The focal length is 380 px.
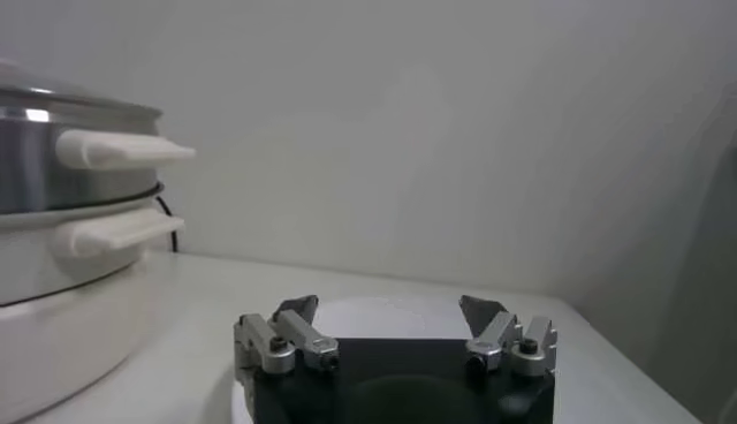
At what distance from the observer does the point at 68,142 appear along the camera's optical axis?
0.763 feet

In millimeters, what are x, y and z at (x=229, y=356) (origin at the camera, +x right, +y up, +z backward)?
(-131, -128, -348)

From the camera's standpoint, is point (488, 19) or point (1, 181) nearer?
point (1, 181)

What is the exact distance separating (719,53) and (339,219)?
0.58 meters

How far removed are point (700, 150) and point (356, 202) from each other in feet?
1.67

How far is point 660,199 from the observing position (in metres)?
0.57

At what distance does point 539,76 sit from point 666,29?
175mm

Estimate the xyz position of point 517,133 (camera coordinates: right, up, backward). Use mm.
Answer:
(210, 121, -553)

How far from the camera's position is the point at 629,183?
56.3 centimetres

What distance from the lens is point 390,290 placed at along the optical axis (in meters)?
0.55

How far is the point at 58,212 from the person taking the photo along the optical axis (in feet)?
0.77

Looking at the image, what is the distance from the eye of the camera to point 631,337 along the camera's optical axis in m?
0.61

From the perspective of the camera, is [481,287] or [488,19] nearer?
[488,19]

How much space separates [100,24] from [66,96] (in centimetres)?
44.5

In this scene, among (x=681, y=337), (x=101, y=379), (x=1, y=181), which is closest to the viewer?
(x=1, y=181)

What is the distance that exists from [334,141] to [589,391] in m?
0.43

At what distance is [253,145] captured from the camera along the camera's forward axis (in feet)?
1.89

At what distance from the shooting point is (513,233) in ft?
1.92

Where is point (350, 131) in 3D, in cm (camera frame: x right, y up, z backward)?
(-3.3, 12.5, -56.5)

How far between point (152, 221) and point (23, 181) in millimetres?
82

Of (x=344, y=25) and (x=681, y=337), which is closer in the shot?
(x=344, y=25)

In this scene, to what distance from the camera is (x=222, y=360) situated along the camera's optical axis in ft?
1.12

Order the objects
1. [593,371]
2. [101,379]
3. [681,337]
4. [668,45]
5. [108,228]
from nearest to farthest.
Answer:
[108,228] → [101,379] → [593,371] → [668,45] → [681,337]
